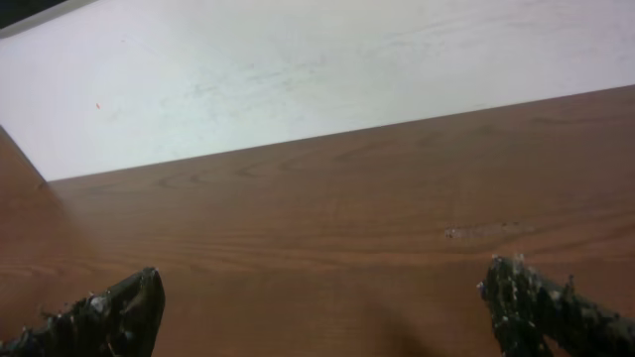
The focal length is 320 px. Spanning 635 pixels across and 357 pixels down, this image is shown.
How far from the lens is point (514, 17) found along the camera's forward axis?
0.479 metres

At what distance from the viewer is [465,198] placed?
0.376 meters

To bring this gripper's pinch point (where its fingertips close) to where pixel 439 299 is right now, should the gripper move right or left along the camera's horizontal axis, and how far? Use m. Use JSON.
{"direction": "right", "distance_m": 0.107}

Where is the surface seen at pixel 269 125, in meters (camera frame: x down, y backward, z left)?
(-0.106, -0.662, 0.093)

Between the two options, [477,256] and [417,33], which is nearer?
[477,256]

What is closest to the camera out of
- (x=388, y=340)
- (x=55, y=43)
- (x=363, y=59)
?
(x=388, y=340)

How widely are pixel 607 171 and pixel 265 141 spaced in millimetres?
545

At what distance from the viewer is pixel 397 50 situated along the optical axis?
1.759 ft

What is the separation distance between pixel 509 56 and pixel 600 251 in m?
0.352

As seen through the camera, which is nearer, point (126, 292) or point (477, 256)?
point (126, 292)

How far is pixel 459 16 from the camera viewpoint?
494 mm

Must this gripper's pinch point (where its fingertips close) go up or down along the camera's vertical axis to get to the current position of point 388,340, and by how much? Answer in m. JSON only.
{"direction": "down", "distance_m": 0.096}

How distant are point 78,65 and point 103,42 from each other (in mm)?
100

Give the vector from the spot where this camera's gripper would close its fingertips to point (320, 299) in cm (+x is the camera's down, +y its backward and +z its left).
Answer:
(8.3, -21.4, -0.6)

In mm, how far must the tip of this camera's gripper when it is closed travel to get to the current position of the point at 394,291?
224

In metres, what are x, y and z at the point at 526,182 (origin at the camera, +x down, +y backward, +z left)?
(0.007, -0.369, -0.244)

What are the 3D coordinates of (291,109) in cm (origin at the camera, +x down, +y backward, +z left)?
(-13.3, -63.3, 4.6)

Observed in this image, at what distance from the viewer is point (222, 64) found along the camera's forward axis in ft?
2.032

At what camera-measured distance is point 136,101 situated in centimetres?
70.8

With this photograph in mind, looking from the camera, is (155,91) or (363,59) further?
(155,91)

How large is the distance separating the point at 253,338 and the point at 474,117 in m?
0.478

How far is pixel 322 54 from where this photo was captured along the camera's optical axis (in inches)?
22.28

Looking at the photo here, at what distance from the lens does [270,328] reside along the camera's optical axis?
0.971 ft

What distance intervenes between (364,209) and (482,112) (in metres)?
0.302

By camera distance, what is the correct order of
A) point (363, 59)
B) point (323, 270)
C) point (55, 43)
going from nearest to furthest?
point (323, 270), point (363, 59), point (55, 43)

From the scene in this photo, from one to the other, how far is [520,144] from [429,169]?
0.417ft

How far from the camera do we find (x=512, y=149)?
434 millimetres
